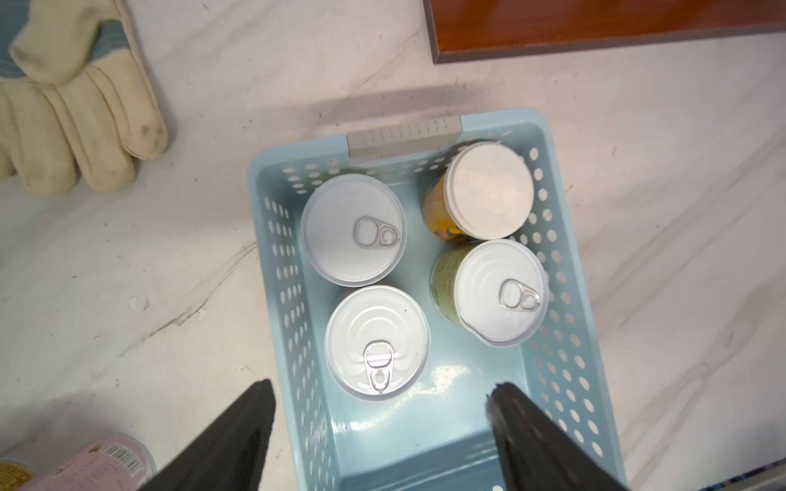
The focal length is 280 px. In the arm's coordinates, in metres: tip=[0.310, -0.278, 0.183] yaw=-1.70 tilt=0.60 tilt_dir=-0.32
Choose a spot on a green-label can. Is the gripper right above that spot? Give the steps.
Green-label can: at (502, 291)
Where the gripper would land: (367, 335)
Gap right in the picture ≈ 0.101 m
Gap up in the picture ≈ 0.029 m
Picture right, in the arm's axes = (cos(yaw), sin(yaw)) = (cos(-1.70), sin(-1.70)) = (-0.129, -0.992)
Picture up, in the arm's axes = (-sin(yaw), cos(yaw)) = (0.992, -0.129)
Move = gap right * picture right + gap up * picture up = 0.101 * (-0.129, -0.992) + 0.029 * (0.992, -0.129) = (0.016, -0.104) m
Goal = tip + move = (0.310, -0.278) + (0.016, -0.104) = (0.326, -0.382) m
Distance to move = sqrt(0.016^2 + (-0.104)^2) = 0.105 m
Lined up (within 0.02 m)? 0.105 >= 0.02, so no
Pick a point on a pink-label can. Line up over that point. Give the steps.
Pink-label can: at (377, 340)
Where the gripper would land: (367, 335)
Gap right in the picture ≈ 0.006 m
Gap up in the picture ≈ -0.003 m
Picture right, in the arm's axes = (cos(yaw), sin(yaw)) = (cos(-1.70), sin(-1.70)) = (-0.129, -0.992)
Picture up, in the arm's axes = (-sin(yaw), cos(yaw)) = (0.992, -0.129)
Move = gap right * picture right + gap up * picture up = 0.006 * (-0.129, -0.992) + (-0.003) * (0.992, -0.129) = (-0.004, -0.006) m
Goal = tip + move = (0.310, -0.278) + (-0.004, -0.006) = (0.306, -0.284) m
Distance to move = sqrt((-0.004)^2 + (-0.006)^2) = 0.007 m
Lined up before the move (within 0.02 m)? 0.007 < 0.02, so yes
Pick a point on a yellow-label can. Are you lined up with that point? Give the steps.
Yellow-label can: at (353, 229)
Where the gripper would land: (367, 335)
Gap right in the picture ≈ -0.011 m
Gap up in the picture ≈ 0.070 m
Picture right, in the arm's axes = (cos(yaw), sin(yaw)) = (cos(-1.70), sin(-1.70)) = (-0.129, -0.992)
Picture up, in the arm's axes = (-sin(yaw), cos(yaw)) = (0.992, -0.129)
Move = gap right * picture right + gap up * picture up = -0.011 * (-0.129, -0.992) + 0.070 * (0.992, -0.129) = (0.071, 0.002) m
Goal = tip + move = (0.310, -0.278) + (0.071, 0.002) = (0.381, -0.276) m
Distance to move = sqrt(0.071^2 + 0.002^2) = 0.071 m
Lined up (within 0.02 m)? 0.071 >= 0.02, so no
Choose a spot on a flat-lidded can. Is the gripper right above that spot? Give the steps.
Flat-lidded can: at (491, 189)
Where the gripper would land: (367, 335)
Gap right in the picture ≈ 0.086 m
Gap up in the picture ≈ 0.097 m
Picture right, in the arm's axes = (cos(yaw), sin(yaw)) = (cos(-1.70), sin(-1.70)) = (-0.129, -0.992)
Picture up, in the arm's axes = (-sin(yaw), cos(yaw)) = (0.992, -0.129)
Move = gap right * picture right + gap up * picture up = 0.086 * (-0.129, -0.992) + 0.097 * (0.992, -0.129) = (0.085, -0.098) m
Goal = tip + move = (0.310, -0.278) + (0.085, -0.098) = (0.395, -0.376) m
Distance to move = sqrt(0.085^2 + (-0.098)^2) = 0.130 m
Lined up (within 0.02 m)? 0.130 >= 0.02, so no
